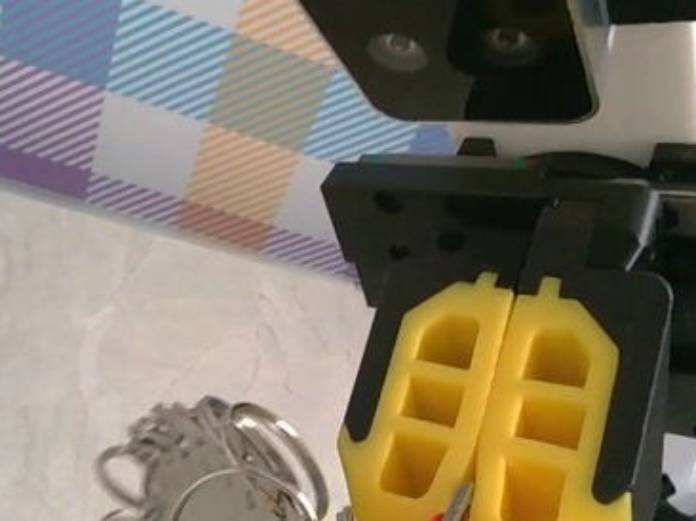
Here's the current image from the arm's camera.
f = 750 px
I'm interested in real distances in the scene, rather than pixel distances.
What distance is there between point (124,288) and point (537,38)? No need to be exact. Tell me briefly.
As the crow flies, point (124,288) to point (537,38) is 21 inches.
How far away does point (620,122) sit from the point where this was shot? No need to be exact. Answer in a sentence.
The distance between the camera and point (620,122) comes out to 6 inches.
What's the depth of point (124,288) in this frame? No need to be exact. Tell me briefly.
Point (124,288) has a depth from the camera of 23 inches.
Estimate the camera's range to point (677,107). No need to be exact. Tell me briefly.
Point (677,107) sits 5 inches from the camera.
